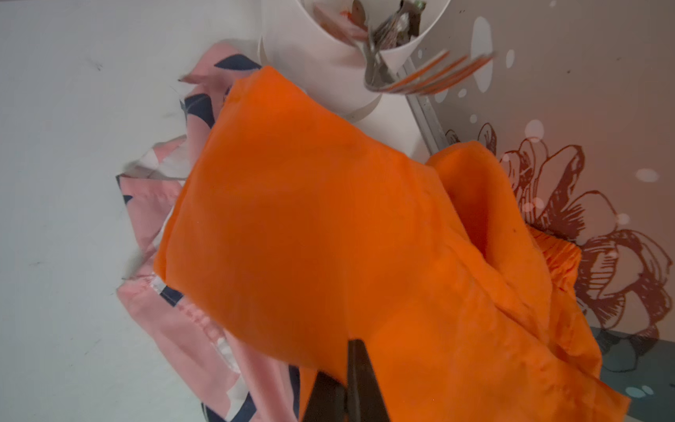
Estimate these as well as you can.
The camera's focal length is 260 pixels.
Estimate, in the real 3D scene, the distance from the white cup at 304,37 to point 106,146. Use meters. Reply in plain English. The actual distance between the white cup at 304,37 and point 106,146 is close to 0.164 m.
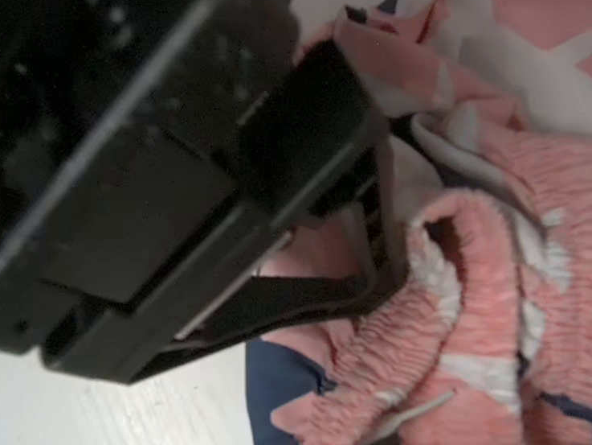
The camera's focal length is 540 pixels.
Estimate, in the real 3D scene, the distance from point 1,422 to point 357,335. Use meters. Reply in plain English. The actual distance between point 1,422 and point 357,335 is close to 0.137 m.
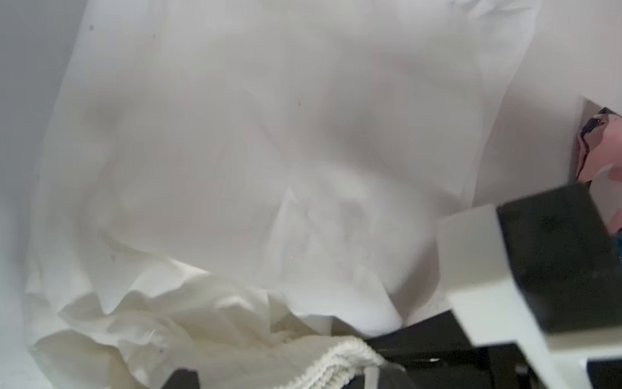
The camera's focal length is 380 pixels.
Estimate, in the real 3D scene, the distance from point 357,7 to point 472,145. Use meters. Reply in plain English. The actual distance between point 357,7 and point 472,145 is close to 0.132 m.
